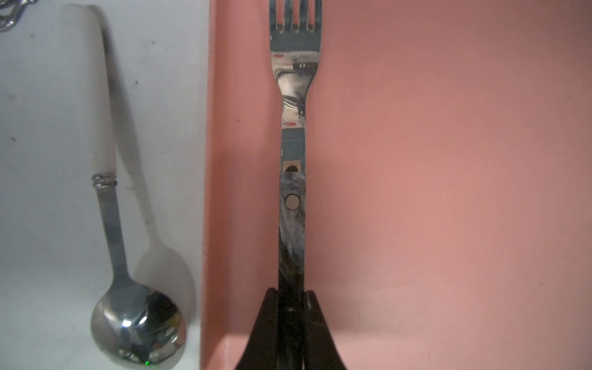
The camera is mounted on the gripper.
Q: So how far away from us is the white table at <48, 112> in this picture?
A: 11.1 cm.
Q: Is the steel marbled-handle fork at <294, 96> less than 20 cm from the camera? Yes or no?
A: Yes.
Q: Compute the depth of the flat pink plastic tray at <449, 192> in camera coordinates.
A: 10.3 cm.
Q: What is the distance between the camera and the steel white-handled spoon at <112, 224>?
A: 10.0 cm.
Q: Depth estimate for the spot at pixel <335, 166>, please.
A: 10.5 cm.
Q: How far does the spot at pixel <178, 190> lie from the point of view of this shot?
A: 11.0 cm.
